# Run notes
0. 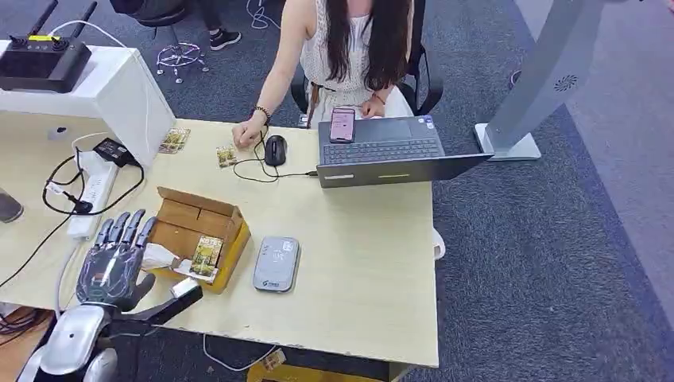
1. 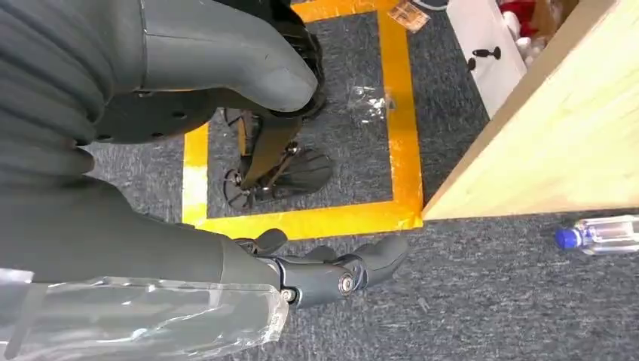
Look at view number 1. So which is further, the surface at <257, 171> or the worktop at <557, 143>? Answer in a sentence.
Of the surface at <257, 171> and the worktop at <557, 143>, the one farther from the camera is the surface at <257, 171>.
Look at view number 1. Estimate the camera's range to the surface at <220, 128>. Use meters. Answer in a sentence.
Along the camera's viewing axis, the surface at <220, 128> is 0.797m out.
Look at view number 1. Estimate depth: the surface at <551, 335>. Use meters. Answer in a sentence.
The distance between the lens and the surface at <551, 335> is 0.575m.
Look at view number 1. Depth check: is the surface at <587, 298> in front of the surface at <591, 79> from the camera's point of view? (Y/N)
N
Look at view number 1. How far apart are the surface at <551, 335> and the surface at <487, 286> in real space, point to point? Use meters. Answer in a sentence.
The Euclidean distance from the surface at <551, 335> to the surface at <487, 286> measures 0.130m.
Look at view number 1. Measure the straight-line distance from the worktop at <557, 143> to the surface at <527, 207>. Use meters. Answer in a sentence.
The worktop at <557, 143> and the surface at <527, 207> are 0.358m apart.
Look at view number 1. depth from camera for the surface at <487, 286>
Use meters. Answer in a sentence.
The distance from the camera to the surface at <487, 286> comes out to 0.609m.
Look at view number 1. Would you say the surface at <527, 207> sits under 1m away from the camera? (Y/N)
Y
